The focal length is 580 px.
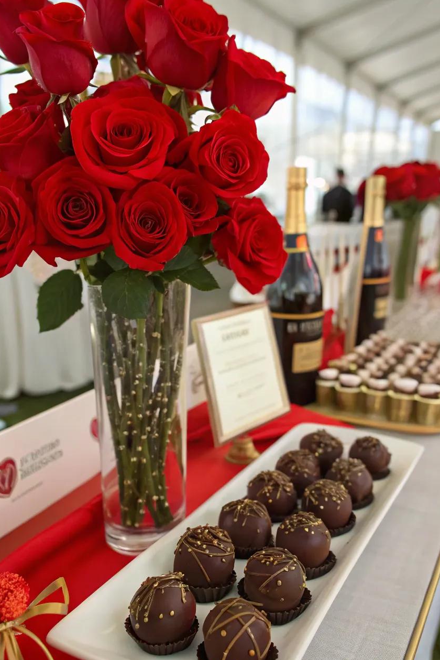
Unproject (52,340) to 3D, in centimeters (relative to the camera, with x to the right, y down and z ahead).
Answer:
(-95, 6, 329)

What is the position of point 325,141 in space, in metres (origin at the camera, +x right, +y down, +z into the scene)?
(1.96, -3.51, 10.78)

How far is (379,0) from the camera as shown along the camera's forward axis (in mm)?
7943

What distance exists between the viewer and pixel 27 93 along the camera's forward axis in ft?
1.91

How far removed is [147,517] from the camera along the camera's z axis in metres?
0.66

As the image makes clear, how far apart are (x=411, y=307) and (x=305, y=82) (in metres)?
8.40

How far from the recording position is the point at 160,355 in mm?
617

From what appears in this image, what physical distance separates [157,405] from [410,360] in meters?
0.77

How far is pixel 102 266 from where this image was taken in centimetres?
58

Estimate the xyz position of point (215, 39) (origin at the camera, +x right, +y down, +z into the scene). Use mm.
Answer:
(-4, -266, 534)

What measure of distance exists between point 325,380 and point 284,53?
27.8 ft

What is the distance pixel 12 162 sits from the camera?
0.51 metres

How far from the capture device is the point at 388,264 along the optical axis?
5.00 ft

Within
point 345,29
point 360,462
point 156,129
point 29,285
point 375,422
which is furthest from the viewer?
point 345,29

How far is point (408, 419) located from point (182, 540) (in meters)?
0.63

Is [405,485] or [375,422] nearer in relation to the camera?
[405,485]

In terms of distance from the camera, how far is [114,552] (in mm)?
664

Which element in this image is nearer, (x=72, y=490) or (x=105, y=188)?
(x=105, y=188)

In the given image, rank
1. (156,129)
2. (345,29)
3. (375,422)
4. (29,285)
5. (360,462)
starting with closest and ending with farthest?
1. (156,129)
2. (360,462)
3. (375,422)
4. (29,285)
5. (345,29)

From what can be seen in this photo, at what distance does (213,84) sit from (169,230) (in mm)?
185

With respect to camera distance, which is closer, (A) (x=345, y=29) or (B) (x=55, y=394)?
(B) (x=55, y=394)

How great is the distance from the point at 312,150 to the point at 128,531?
33.8 feet

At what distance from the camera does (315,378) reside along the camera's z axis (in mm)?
1161
